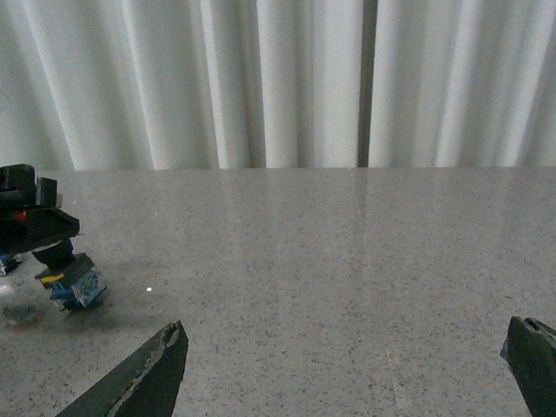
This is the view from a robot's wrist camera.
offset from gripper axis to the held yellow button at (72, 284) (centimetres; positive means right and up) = (-19.7, -12.1)
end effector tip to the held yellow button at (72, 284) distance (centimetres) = 29.7
